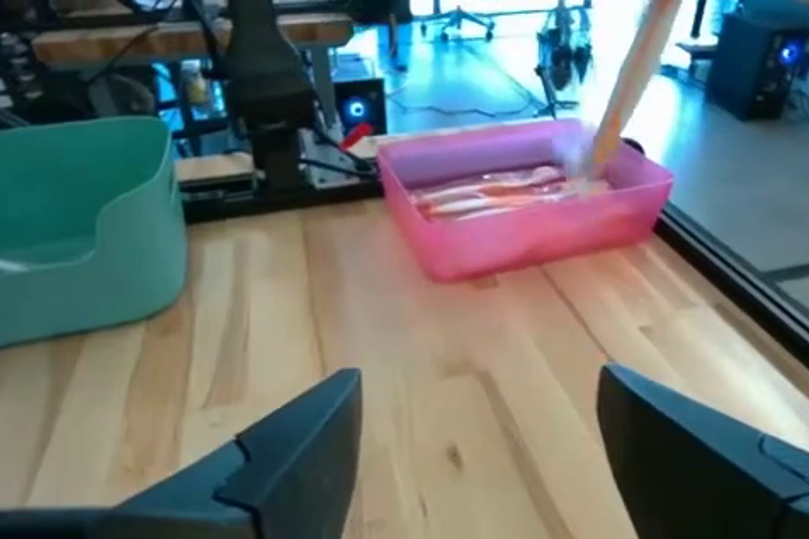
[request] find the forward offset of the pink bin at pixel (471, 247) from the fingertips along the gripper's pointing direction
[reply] Something like 37.5 cm.
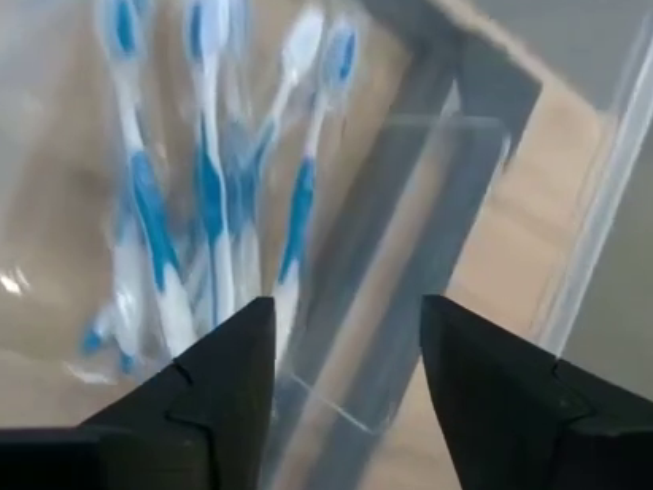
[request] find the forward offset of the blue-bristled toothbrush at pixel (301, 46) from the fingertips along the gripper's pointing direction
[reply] Something like 17.4 cm.
